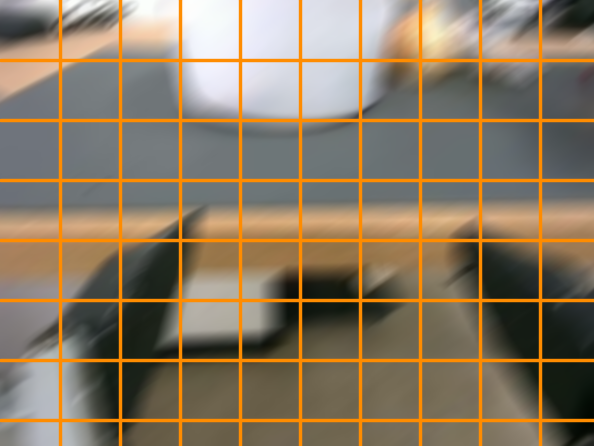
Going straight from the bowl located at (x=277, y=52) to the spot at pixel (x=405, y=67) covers 212 millimetres.
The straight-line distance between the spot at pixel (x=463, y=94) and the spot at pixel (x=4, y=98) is 442 millimetres.
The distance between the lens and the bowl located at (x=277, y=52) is 239 millimetres.
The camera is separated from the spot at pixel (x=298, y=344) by 1159 millimetres.
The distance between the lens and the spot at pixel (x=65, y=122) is 267 millimetres.
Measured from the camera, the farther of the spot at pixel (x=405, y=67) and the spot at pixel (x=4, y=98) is the spot at pixel (x=405, y=67).
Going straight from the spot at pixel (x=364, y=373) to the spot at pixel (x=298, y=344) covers 229 millimetres.
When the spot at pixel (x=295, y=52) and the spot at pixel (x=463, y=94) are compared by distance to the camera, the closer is the spot at pixel (x=295, y=52).
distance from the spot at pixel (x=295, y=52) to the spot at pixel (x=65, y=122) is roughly 184 millimetres
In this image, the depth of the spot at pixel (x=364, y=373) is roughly 1086 millimetres.
